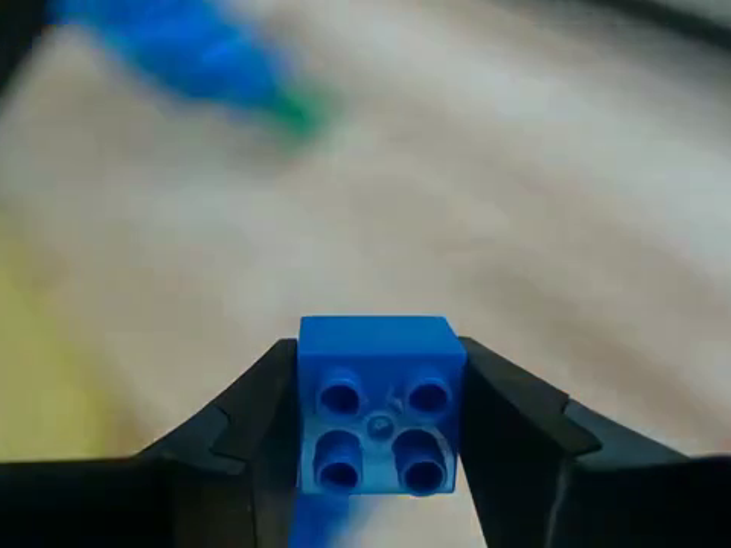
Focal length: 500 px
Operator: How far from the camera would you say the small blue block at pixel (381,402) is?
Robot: 9.0 centimetres.
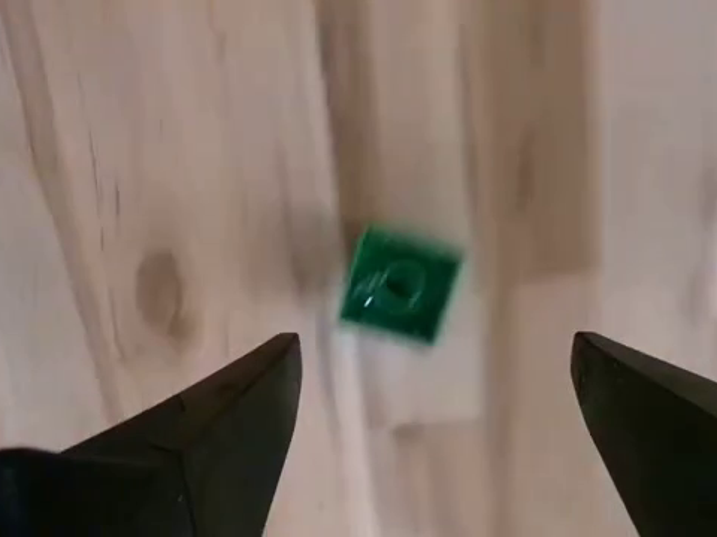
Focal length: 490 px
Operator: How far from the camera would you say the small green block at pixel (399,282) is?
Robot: 14.7 centimetres.
